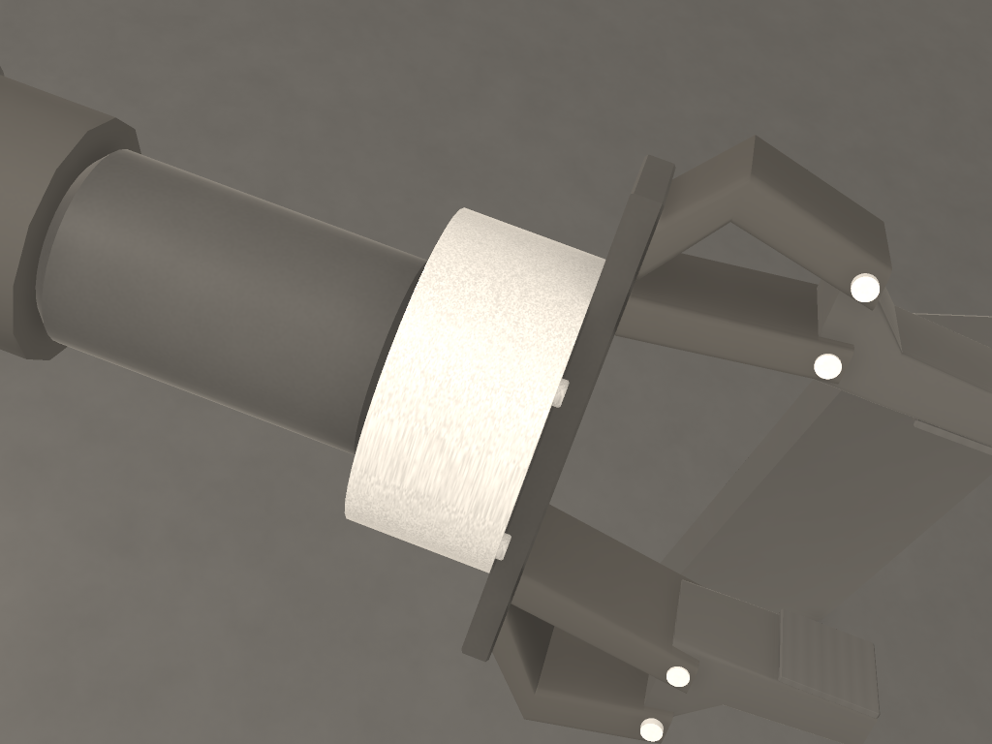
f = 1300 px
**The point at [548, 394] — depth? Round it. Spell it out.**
Twenty-two centimetres

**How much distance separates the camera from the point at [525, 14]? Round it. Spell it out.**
Two hundred one centimetres

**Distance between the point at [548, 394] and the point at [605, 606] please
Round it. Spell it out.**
Six centimetres

